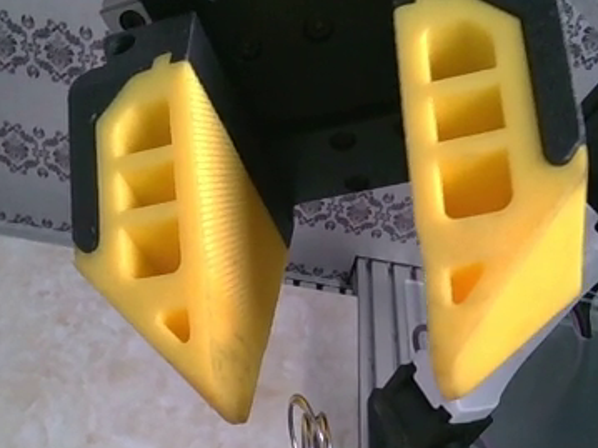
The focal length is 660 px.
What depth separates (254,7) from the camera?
0.14 m

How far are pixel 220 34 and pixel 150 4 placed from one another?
16 millimetres

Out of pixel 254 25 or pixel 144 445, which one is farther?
pixel 144 445

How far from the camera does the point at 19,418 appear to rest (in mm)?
595

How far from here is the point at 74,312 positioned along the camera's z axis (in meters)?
0.71

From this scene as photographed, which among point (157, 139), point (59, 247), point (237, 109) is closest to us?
point (157, 139)

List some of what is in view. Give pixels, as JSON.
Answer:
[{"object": "small wire ring", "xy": [312, 447]}]

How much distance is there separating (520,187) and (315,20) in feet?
0.22

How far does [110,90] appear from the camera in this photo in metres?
0.13

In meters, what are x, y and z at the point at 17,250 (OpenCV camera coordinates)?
(-0.327, 0.031, 0.763)

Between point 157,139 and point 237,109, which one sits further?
point 237,109

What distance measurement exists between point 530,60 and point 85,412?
1.960 feet

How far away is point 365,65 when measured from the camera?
0.504 feet

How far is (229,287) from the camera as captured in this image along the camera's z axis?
4.63 inches

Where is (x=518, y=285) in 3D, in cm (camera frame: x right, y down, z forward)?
(3.3, 0.9, 9.9)

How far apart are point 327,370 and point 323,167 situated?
56.3 cm

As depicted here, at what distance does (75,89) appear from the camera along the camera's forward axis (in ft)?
0.44

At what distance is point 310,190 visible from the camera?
0.589ft
